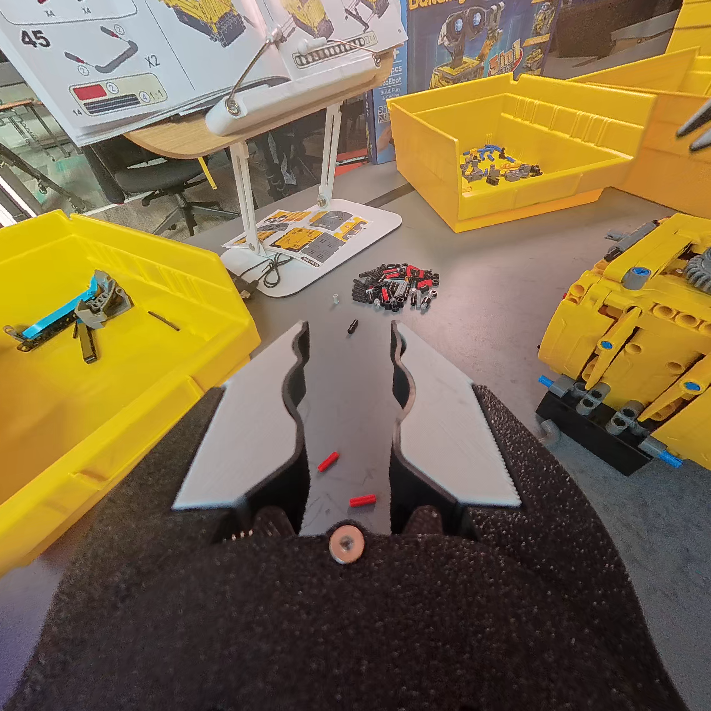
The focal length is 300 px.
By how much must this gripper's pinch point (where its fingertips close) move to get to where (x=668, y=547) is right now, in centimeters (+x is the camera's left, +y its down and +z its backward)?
(-15.8, 11.1, 0.2)

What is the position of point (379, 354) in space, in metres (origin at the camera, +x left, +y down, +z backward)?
(-0.021, -0.001, -0.263)

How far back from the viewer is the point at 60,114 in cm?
17.6

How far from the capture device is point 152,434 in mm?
192

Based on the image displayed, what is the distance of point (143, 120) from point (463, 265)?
0.301m

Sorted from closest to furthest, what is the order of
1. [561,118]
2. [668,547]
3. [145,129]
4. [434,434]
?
[434,434] < [668,547] < [145,129] < [561,118]

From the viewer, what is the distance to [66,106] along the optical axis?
6.97 inches

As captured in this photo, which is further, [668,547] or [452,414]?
[668,547]

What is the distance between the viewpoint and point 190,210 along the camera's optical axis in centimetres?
202.0

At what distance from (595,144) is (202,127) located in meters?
0.445

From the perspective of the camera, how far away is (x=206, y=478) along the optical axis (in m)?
0.067

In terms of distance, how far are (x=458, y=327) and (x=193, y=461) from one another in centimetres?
24.5

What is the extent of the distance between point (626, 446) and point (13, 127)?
5.351 m

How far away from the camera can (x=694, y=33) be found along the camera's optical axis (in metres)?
0.459

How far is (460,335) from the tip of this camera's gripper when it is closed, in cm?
14.5

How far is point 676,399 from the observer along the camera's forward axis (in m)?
0.137

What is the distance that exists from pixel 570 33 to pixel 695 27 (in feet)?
1.201

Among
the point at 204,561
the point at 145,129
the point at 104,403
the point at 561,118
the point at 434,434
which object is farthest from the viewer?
the point at 561,118

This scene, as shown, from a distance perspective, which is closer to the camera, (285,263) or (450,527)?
(450,527)

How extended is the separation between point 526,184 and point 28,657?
20.73 inches

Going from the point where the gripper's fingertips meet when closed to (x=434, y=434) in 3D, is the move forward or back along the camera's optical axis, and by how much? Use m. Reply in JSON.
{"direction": "back", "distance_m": 0.074}

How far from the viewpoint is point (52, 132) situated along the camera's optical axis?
10.947 feet

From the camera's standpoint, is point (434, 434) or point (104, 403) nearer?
point (434, 434)

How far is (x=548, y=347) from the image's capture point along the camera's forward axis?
0.173m

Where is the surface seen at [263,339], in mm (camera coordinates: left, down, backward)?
(91, -16, -296)

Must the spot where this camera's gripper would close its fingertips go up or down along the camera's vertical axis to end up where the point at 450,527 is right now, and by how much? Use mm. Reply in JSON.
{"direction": "down", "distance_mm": 53}

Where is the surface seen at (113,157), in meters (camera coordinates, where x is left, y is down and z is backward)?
(1.468, -1.203, -1.809)
